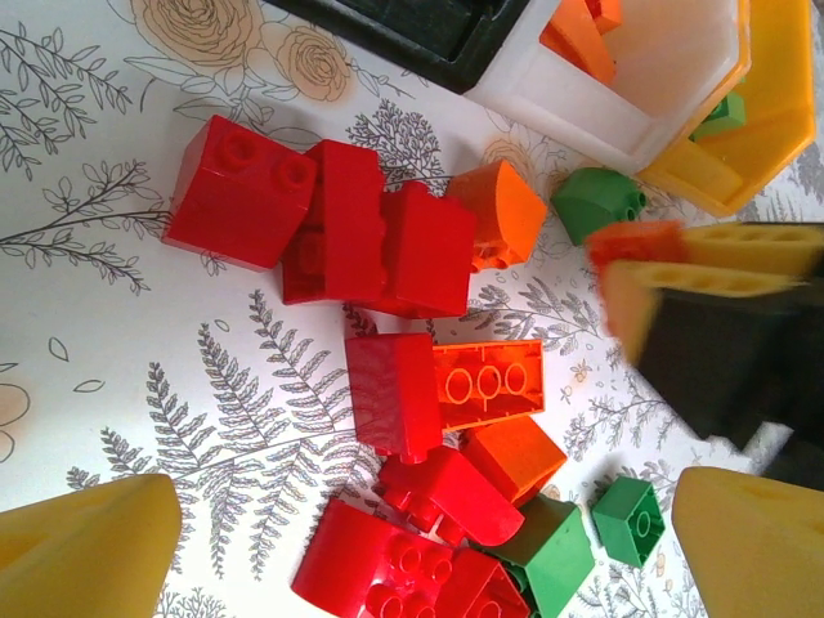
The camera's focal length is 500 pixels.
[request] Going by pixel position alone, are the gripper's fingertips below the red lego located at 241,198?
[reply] yes
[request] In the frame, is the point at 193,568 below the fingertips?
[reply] yes
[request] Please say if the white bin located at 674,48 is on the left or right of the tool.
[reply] right
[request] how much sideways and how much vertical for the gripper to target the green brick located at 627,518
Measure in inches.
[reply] right by 4.1 and down by 5.2
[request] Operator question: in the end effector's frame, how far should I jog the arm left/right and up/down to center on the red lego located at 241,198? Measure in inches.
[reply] left by 2.0 and up by 1.5
